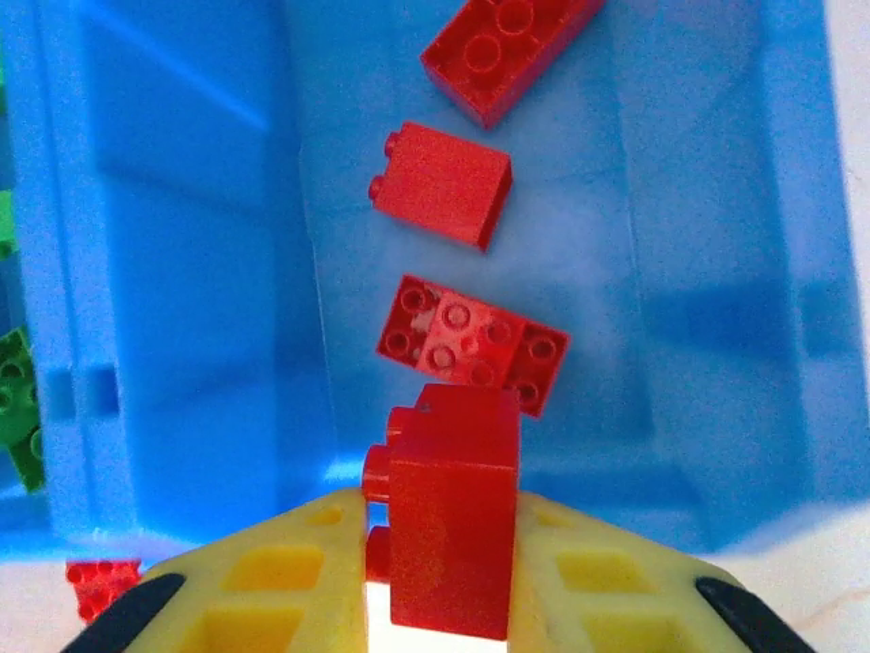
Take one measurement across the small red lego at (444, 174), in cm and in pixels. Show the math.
Actual size ≈ 3.2 cm
Edges: (424, 228), (458, 139)
Size in the image = √((458 − 424)² + (228 − 139)²) = 95 px
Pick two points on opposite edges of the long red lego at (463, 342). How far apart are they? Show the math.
Actual size ≈ 6.3 cm
Edges: (390, 314), (555, 377)
Size in the image = √((555 − 390)² + (377 − 314)²) = 177 px
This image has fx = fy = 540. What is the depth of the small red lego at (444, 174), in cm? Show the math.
Depth = focal length × actual size ÷ size in the image = 540 × 3.2 ÷ 95 = 18.2 cm
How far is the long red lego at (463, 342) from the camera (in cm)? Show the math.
Depth = focal length × actual size ÷ size in the image = 540 × 6.3 ÷ 177 = 19.2 cm
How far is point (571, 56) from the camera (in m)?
0.197
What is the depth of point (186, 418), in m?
0.135
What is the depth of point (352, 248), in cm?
21.6
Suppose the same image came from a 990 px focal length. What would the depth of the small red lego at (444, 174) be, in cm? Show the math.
Depth = focal length × actual size ÷ size in the image = 990 × 3.2 ÷ 95 = 33.3 cm
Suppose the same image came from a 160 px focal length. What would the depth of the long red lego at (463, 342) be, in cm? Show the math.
Depth = focal length × actual size ÷ size in the image = 160 × 6.3 ÷ 177 = 5.7 cm
